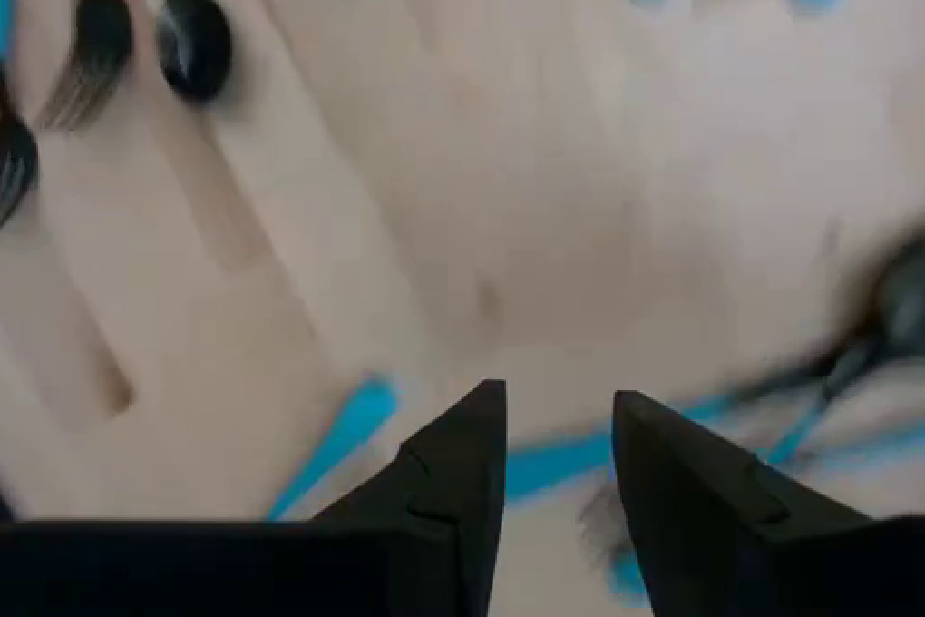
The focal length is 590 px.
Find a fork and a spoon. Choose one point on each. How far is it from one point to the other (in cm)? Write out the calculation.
Fork: at (104, 40), depth ~ 23.4 cm
Spoon: at (193, 31), depth ~ 21.8 cm
Gap across the image ~ 4.5 cm
Depth gap = 23.4 - 21.8 = 1.6 cm
Total distance = sqrt(gap across the image**2 + depth gap**2) = sqrt(4.5**2 + 1.6**2) = 4.8 cm
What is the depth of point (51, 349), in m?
0.265
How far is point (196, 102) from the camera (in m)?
0.217
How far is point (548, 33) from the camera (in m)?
0.216
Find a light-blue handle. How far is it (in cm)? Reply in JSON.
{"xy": [8, 4], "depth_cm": 23.9}
